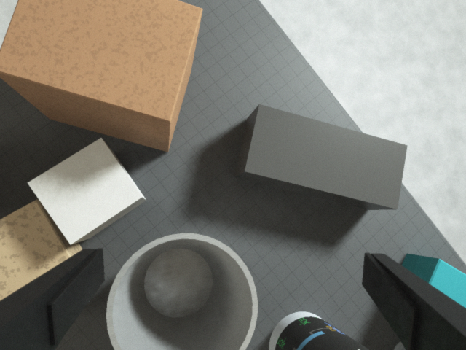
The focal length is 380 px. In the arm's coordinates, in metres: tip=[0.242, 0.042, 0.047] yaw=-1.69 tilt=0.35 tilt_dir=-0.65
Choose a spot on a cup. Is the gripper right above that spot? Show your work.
Cup: pixel (183, 297)
Going straight down, the gripper lands at: (208, 247)
Offset right in the picture ~ -0.011 m
Offset up in the picture ~ -0.040 m
Picture right, in the arm's axes = (cos(yaw), sin(yaw)) = (cos(-1.69), sin(-1.69)) = (-0.119, -0.993)
Picture up, in the arm's axes = (-sin(yaw), cos(yaw)) = (0.993, -0.119)
Move = offset right * picture right + offset up * picture up = -0.011 * (-0.119, -0.993) + (-0.040) * (0.993, -0.119) = (-0.038, 0.016) m
New position = tip + move = (0.242, 0.042) + (-0.038, 0.016) = (0.204, 0.058) m
Distance to move = sqrt((-0.038)**2 + 0.016**2) = 0.041 m
Lined up (within 0.02 m)? 0.041 >= 0.02, so no
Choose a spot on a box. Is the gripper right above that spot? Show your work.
Box: pixel (30, 246)
Going straight down, the gripper lands at: (208, 247)
Offset right in the picture ~ -0.106 m
Offset up in the picture ~ -0.001 m
Picture right, in the arm's axes = (cos(yaw), sin(yaw)) = (cos(-1.69), sin(-1.69)) = (-0.119, -0.993)
Picture up, in the arm's axes = (-sin(yaw), cos(yaw)) = (0.993, -0.119)
Move = offset right * picture right + offset up * picture up = -0.106 * (-0.119, -0.993) + (-0.001) * (0.993, -0.119) = (0.012, 0.105) m
New position = tip + move = (0.242, 0.042) + (0.012, 0.105) = (0.254, 0.147) m
Distance to move = sqrt(0.012**2 + 0.105**2) = 0.106 m
Lined up (within 0.02 m)? 0.106 >= 0.02, so no
